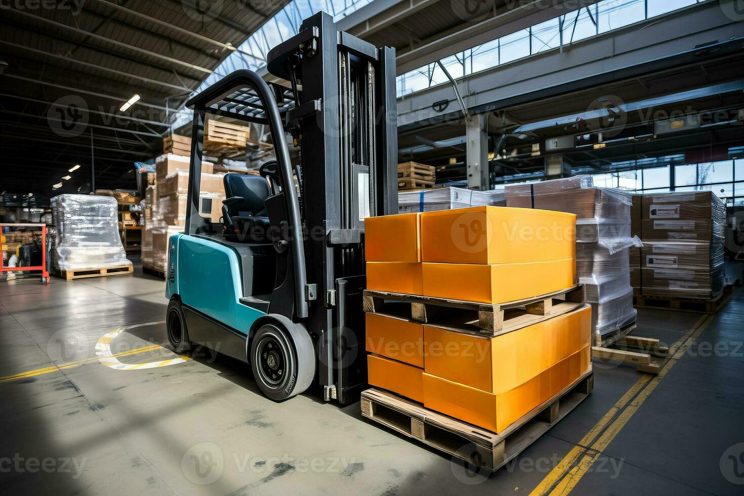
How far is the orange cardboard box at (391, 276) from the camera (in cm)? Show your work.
Edges: (365, 278), (422, 278)
Actual size ≈ 35.9 cm
Size in the image = 422 - 365 = 57 px
Focal length ≈ 390 px
Distance from the camera = focal length × actual size / size in the image = 390 × 35.9 / 57 = 245.6 cm
